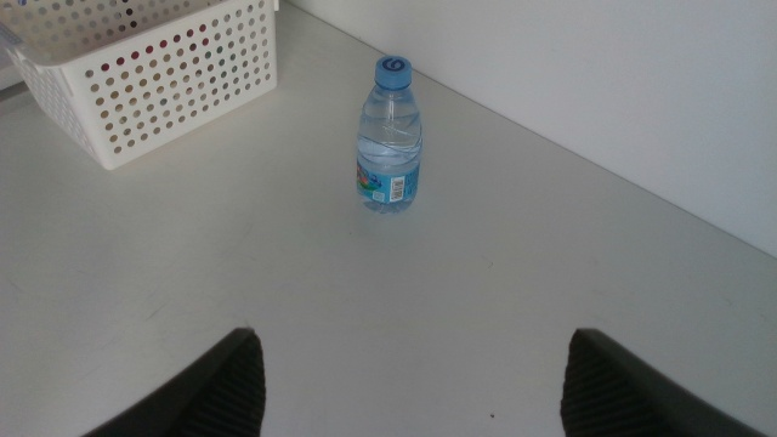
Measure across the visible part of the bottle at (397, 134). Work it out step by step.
Actual size ~ 6.0 cm
Edge pixels: (358, 134), (421, 134)
Size in pixels = 421 - 358 = 63 px
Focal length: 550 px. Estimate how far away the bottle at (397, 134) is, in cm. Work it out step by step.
Distance from the camera = focal length * actual size / size in pixels = 550 * 6.0 / 63 = 52.4 cm
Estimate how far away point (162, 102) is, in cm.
58.8
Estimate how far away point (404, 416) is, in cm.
43.7
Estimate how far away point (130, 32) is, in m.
0.693
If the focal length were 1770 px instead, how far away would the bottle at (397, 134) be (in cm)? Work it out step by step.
Distance from the camera = focal length * actual size / size in pixels = 1770 * 6.0 / 63 = 168.6 cm
